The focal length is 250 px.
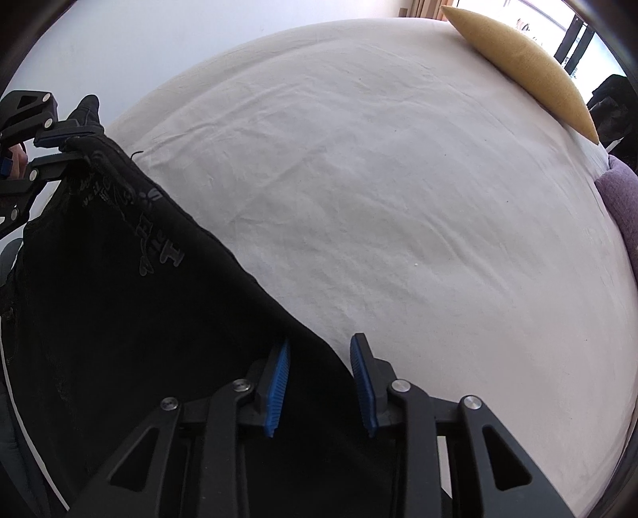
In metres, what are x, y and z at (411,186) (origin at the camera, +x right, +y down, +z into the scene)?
(0.071, -0.064, 0.165)

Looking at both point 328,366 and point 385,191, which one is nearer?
point 328,366

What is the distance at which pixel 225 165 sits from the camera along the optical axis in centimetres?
16.4

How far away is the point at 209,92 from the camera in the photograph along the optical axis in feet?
0.627

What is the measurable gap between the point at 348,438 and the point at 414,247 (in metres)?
0.127

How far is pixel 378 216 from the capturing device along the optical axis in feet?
0.517

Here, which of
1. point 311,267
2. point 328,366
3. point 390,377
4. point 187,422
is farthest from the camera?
point 311,267

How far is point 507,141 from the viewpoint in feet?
0.625

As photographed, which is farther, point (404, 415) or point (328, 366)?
point (328, 366)

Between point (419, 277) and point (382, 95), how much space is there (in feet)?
0.611

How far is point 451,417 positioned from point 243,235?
14.7cm

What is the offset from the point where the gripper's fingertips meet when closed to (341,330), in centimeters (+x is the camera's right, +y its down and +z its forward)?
(1.3, -0.3, 1.0)

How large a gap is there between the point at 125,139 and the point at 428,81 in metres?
0.361

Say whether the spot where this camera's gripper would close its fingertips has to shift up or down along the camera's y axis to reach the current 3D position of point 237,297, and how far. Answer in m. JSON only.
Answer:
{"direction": "up", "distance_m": 0.025}

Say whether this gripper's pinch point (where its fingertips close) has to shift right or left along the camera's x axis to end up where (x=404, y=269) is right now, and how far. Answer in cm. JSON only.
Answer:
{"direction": "right", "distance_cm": 5.5}

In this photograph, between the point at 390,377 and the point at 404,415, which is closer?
the point at 404,415

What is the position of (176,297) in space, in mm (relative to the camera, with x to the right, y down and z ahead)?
(-84, 14, 130)

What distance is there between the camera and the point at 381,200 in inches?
6.32

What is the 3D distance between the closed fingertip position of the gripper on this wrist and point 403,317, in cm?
5.5

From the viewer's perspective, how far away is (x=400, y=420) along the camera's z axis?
63 millimetres

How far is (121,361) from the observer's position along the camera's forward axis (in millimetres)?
123

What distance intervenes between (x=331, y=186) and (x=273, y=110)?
0.099 meters

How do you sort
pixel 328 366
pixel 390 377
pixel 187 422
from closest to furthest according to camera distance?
1. pixel 187 422
2. pixel 390 377
3. pixel 328 366

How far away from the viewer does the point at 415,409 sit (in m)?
0.063

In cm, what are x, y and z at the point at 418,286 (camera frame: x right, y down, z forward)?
(6.5, 0.8, 14.7)

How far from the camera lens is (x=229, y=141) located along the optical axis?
17.1 centimetres

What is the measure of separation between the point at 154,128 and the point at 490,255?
0.330 m
